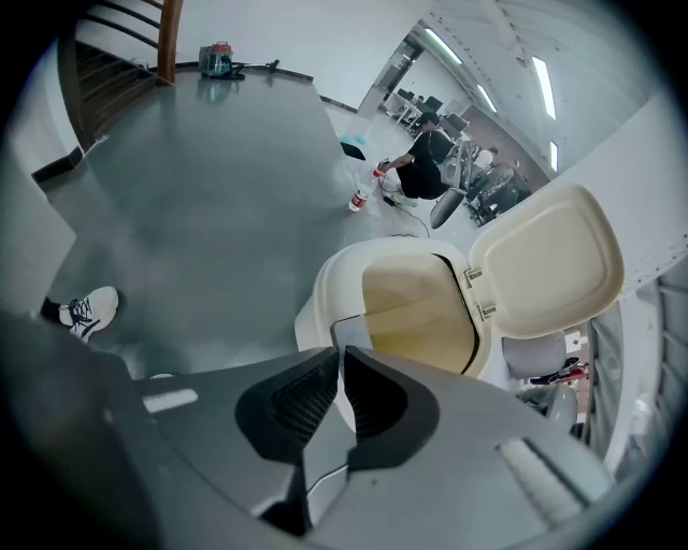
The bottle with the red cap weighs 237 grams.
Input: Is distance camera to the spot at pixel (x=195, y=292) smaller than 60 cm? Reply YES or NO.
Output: YES.
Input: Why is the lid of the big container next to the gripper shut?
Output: It isn't shut; the lid is open.
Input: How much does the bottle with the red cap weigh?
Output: 237 grams
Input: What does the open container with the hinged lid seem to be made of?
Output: Plastic, by the look of it
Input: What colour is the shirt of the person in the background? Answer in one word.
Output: Black
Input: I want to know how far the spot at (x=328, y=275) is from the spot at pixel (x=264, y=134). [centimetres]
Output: 109.8
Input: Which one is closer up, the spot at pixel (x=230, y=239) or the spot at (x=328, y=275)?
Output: spot at (x=328, y=275)
